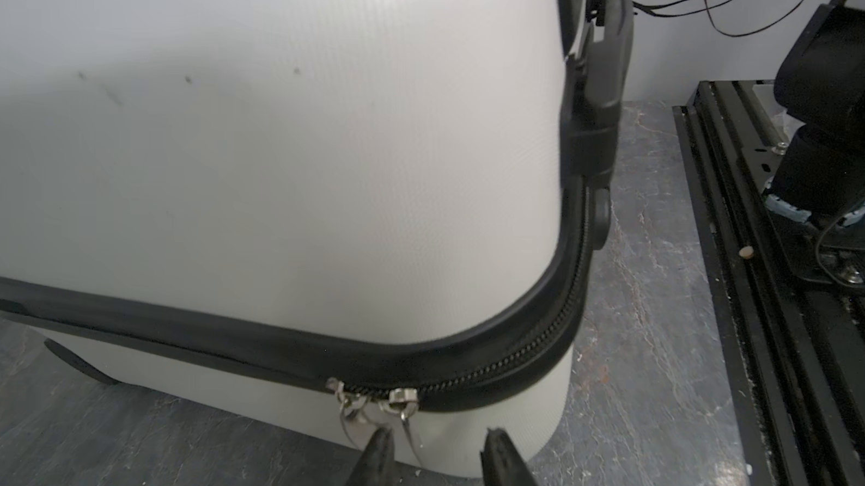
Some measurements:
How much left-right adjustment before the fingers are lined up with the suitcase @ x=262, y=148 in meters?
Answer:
0.037 m left.
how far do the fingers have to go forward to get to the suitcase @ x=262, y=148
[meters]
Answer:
0.013 m.
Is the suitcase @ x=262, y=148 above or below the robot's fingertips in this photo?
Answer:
Above.
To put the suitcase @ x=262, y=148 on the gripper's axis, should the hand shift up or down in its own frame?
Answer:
Up.
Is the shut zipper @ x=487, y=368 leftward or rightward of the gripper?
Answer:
Right.
